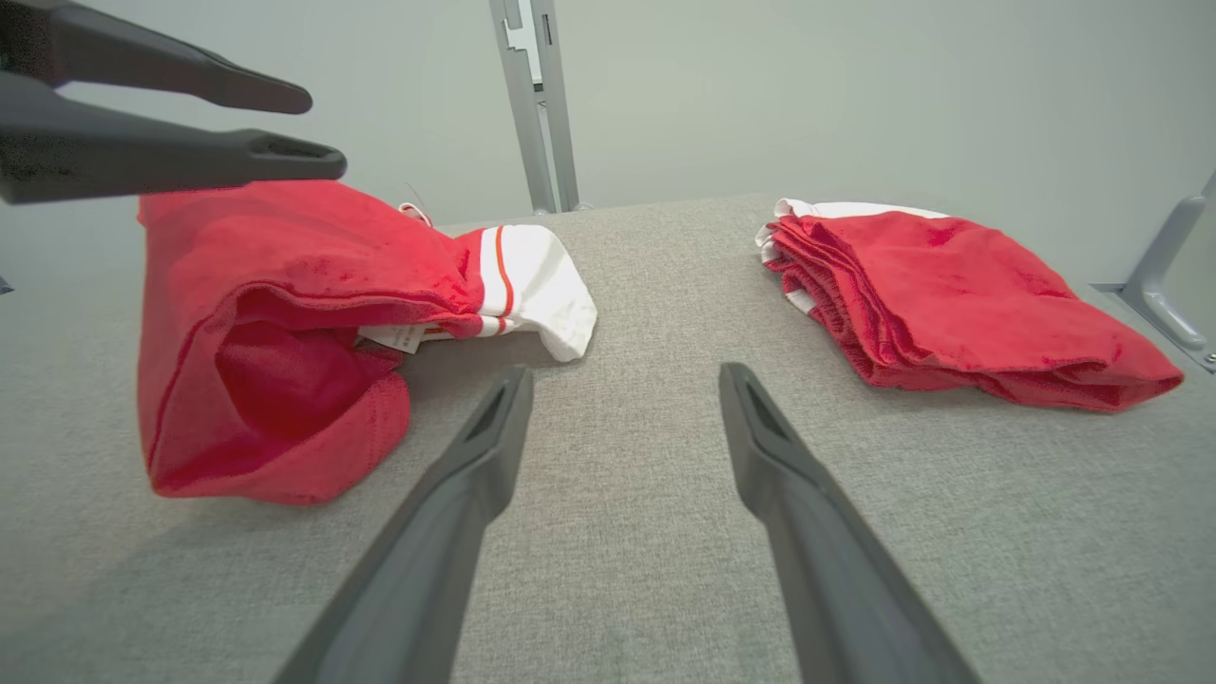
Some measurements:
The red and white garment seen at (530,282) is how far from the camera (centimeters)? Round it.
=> 26
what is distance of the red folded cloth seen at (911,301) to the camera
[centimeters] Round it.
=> 23
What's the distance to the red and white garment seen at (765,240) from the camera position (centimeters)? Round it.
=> 33
